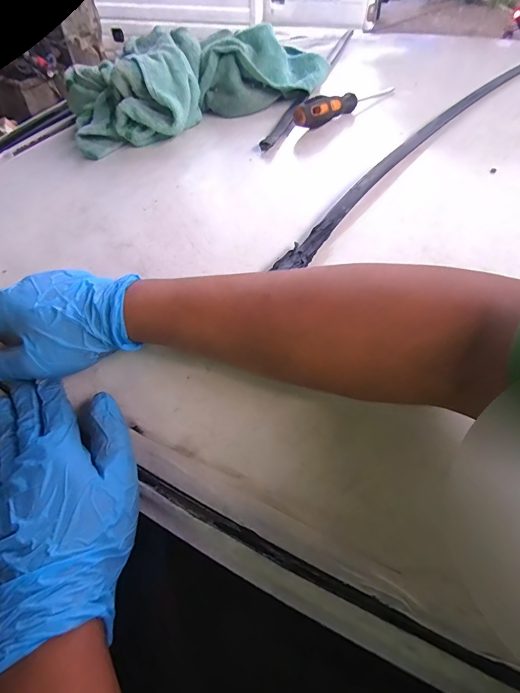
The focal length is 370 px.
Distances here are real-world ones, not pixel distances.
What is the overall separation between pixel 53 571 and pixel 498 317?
0.265 m

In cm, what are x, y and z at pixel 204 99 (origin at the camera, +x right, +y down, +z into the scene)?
(-8.1, -36.2, 53.8)

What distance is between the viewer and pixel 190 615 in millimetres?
278

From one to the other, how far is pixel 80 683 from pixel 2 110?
9.512 feet

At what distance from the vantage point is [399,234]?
0.349 metres

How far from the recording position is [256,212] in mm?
393

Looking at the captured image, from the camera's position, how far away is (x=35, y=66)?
7.029ft

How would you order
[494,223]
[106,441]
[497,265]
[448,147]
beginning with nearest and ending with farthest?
[106,441], [497,265], [494,223], [448,147]

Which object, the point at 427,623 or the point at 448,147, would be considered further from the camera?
the point at 448,147

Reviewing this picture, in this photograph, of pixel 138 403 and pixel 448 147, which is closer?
pixel 138 403

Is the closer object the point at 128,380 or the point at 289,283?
the point at 289,283

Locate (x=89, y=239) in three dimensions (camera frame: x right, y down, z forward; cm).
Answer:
(-18.3, -11.5, 39.5)

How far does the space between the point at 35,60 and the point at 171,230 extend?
261.9 cm

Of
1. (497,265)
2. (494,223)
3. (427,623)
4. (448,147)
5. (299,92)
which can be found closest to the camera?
(427,623)

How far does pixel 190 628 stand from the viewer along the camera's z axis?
272mm

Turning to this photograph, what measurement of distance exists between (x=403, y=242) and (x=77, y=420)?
12.40 inches

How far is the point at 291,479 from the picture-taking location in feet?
0.786

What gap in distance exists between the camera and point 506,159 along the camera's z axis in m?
0.429

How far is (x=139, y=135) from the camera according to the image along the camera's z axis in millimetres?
495

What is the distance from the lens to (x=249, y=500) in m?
0.237

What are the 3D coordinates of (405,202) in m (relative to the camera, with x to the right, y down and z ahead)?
(0.150, -0.148, 0.380)

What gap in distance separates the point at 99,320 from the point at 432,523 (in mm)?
250

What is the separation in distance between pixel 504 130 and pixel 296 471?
0.525 m
